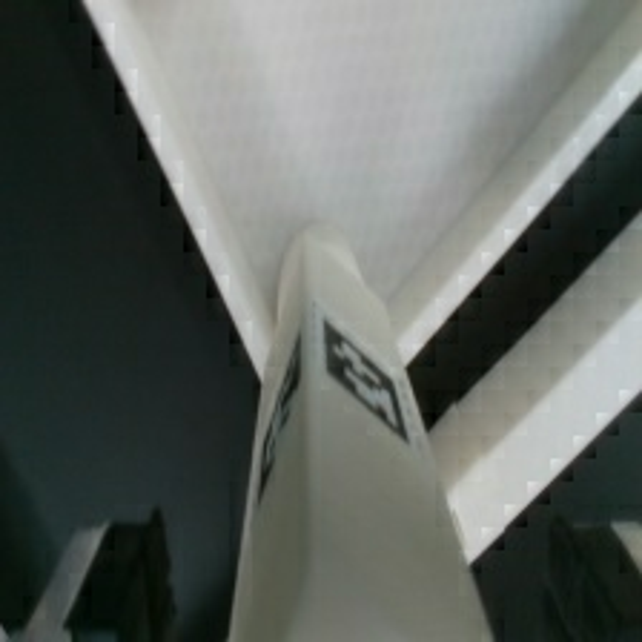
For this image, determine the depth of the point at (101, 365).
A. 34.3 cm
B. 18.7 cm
B. 18.7 cm
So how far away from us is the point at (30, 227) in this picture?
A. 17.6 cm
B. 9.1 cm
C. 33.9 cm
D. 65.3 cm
A. 17.6 cm
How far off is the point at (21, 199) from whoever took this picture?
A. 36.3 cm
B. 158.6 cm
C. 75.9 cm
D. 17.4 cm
D. 17.4 cm
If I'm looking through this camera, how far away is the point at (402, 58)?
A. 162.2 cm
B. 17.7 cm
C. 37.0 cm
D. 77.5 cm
B. 17.7 cm
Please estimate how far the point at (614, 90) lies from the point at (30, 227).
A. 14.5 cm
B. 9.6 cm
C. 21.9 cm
C. 21.9 cm
